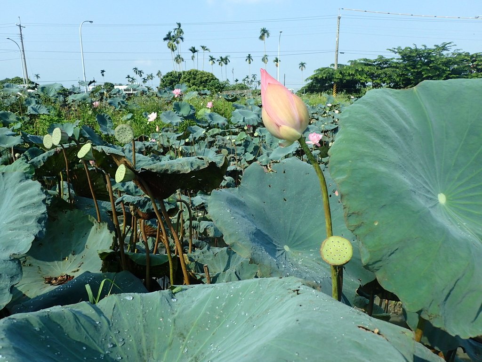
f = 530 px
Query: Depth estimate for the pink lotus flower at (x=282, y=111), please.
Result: 1.07m
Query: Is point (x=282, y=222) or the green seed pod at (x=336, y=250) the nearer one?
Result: The green seed pod at (x=336, y=250)
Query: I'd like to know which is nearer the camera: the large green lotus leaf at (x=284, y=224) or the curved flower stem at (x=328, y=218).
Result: The curved flower stem
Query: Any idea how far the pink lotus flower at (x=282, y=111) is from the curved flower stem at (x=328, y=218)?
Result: 0.24m
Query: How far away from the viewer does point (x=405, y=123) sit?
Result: 1.25m
